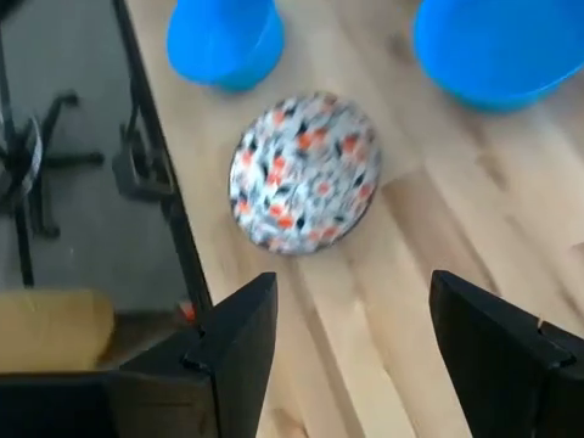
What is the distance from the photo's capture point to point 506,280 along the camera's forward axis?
0.259 m

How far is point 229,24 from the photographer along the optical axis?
1.380 ft

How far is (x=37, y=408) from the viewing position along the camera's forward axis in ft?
0.121

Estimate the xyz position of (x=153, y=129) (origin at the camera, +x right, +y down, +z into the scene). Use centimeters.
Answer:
(-15.3, -10.0, 45.1)

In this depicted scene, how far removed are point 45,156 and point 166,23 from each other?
1835 millimetres

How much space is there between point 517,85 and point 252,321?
0.946ft

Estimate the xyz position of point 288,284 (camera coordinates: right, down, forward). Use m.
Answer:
(-0.002, 0.055, 0.336)

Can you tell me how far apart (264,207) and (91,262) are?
5.277ft

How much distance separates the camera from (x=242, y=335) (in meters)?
0.072

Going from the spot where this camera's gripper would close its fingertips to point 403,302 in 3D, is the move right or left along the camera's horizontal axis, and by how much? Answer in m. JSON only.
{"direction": "right", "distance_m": 0.065}

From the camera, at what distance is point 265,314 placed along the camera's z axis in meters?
0.088

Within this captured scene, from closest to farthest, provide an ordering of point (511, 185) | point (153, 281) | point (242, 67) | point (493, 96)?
point (493, 96)
point (511, 185)
point (242, 67)
point (153, 281)

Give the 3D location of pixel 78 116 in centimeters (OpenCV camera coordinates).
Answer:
(-106.1, -51.3, 204.2)

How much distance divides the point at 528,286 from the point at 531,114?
12.3 cm

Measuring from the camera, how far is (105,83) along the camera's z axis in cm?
199.3

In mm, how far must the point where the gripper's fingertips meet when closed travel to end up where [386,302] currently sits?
199

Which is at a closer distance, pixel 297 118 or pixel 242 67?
pixel 297 118

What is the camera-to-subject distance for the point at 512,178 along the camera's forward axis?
0.883 ft

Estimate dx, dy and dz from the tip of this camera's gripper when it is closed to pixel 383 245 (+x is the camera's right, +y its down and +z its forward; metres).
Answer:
(0.054, 0.001, 0.196)

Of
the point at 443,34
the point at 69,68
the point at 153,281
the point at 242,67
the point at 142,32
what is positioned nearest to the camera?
the point at 443,34

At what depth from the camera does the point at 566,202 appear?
0.823 ft

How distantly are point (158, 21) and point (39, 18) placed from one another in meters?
2.510

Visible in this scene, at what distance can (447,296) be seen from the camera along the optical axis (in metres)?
0.089

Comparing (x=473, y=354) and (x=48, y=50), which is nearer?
(x=473, y=354)

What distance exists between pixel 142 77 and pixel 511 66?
0.396m

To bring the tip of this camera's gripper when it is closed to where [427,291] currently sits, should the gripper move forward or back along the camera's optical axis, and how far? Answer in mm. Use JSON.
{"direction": "forward", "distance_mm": 175}
